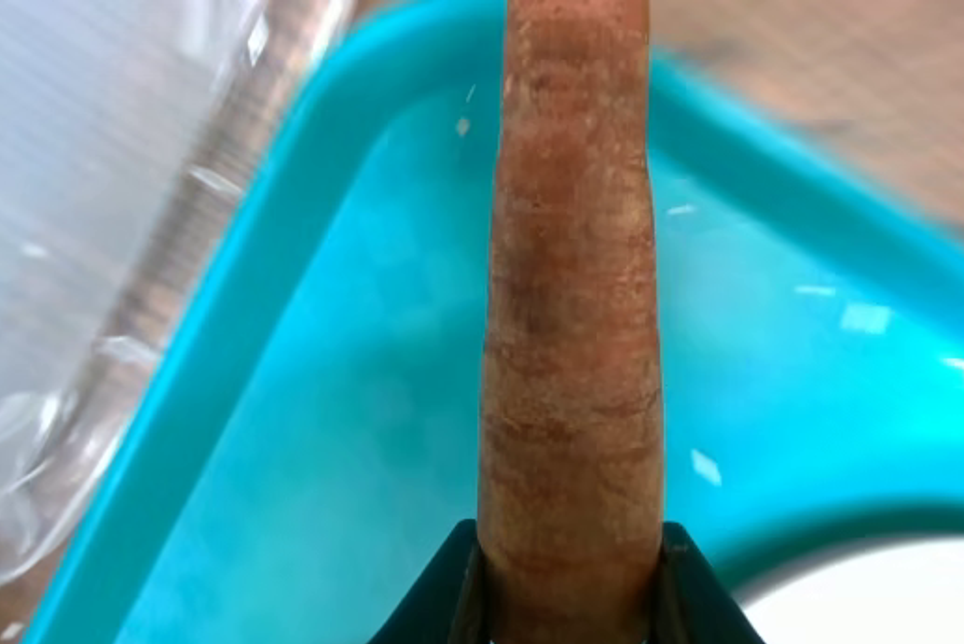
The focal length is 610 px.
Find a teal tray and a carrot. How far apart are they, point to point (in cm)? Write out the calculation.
Teal tray: at (344, 430), depth ≈ 14.8 cm
Carrot: at (571, 320), depth ≈ 8.1 cm
Gap across the image ≈ 6.1 cm
Depth gap = 14.8 - 8.1 = 6.7 cm
Straight-line distance = √(gap across the image² + depth gap²) = √(6.1² + 6.7²) = 9.1 cm
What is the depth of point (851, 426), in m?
0.15
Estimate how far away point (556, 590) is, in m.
0.08
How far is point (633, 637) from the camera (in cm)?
7.8
